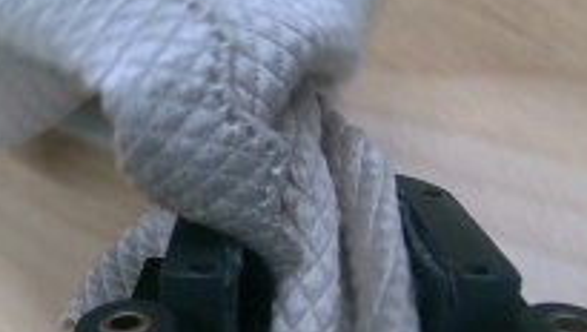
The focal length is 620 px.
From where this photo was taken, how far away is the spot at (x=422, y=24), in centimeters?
~14.3 centimeters
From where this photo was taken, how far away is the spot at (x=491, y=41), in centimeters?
~14.2 centimeters
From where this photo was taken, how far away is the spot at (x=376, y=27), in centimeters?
~14.1 centimeters
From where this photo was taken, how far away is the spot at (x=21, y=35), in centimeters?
~8.0 centimeters
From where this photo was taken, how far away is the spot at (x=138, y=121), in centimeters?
~7.5 centimeters
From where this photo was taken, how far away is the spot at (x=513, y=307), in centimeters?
~7.2 centimeters
